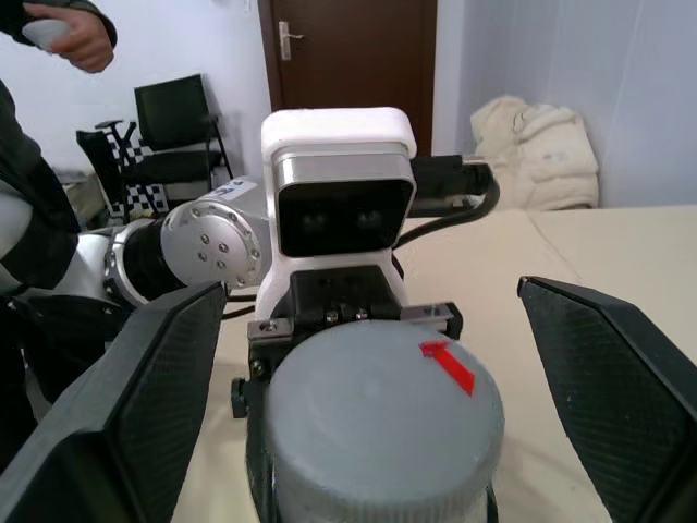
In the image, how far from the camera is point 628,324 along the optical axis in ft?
0.233

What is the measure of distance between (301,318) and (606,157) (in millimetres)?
1016

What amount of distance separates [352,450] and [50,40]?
2.335 feet

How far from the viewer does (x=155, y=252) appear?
0.852 ft

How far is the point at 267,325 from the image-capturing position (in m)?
0.138

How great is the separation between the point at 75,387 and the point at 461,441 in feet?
0.206

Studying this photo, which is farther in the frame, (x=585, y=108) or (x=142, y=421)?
(x=585, y=108)

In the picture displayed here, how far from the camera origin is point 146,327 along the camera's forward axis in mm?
72

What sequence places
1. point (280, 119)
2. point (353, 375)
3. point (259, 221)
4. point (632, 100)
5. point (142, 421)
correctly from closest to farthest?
point (142, 421), point (353, 375), point (280, 119), point (259, 221), point (632, 100)

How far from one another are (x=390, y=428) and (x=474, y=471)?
1.6 centimetres

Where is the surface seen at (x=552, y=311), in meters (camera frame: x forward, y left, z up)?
(0.090, -0.044, -0.011)

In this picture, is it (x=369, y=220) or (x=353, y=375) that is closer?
(x=353, y=375)

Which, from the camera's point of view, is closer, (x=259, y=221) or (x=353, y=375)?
(x=353, y=375)

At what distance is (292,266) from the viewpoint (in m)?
0.156

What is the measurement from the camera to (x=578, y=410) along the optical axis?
0.079 meters

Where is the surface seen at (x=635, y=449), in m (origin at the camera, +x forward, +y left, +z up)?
(0.065, -0.045, -0.029)

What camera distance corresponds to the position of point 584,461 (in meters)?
0.078

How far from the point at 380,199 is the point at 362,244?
0.077 feet

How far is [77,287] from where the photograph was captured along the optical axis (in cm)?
26.8

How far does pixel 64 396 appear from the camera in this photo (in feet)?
0.198

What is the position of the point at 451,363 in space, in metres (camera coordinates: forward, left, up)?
(0.091, -0.023, -0.022)

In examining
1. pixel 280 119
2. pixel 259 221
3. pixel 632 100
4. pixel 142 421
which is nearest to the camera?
pixel 142 421

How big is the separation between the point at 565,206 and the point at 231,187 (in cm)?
90.1
